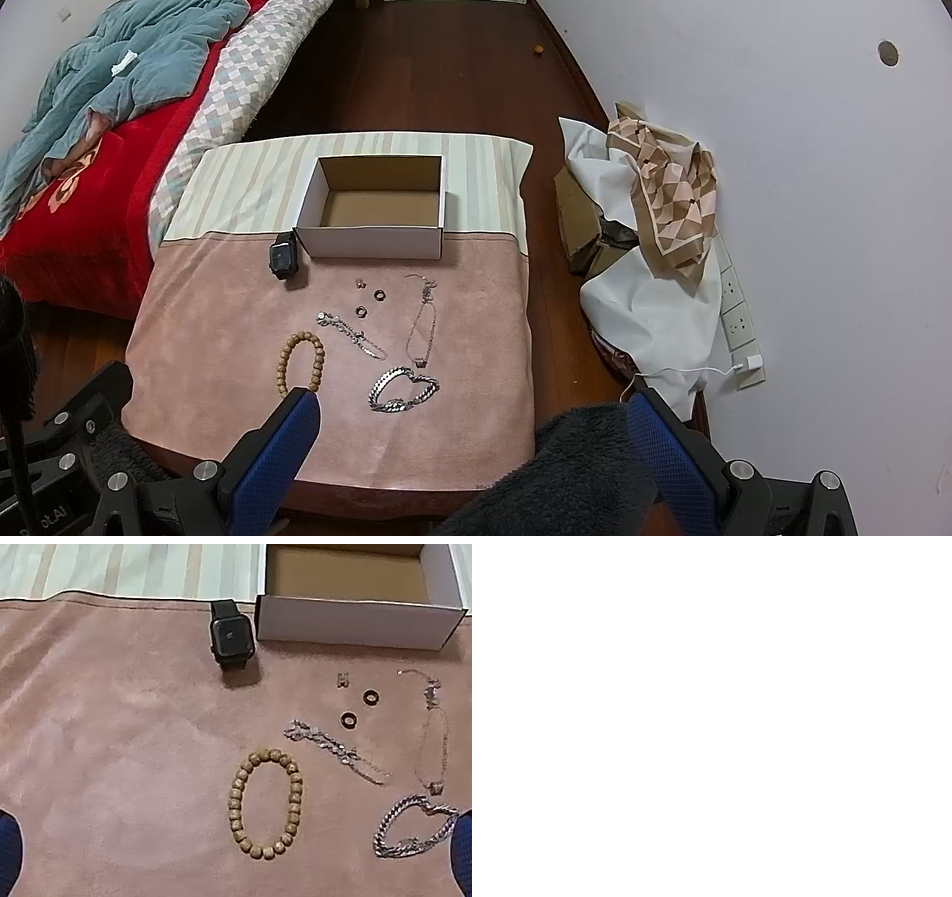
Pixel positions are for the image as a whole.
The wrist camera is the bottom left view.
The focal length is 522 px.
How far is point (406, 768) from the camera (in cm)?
41.2
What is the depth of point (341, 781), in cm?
40.7
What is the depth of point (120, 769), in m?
0.408
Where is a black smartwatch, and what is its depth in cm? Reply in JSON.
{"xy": [233, 633], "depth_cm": 42.1}
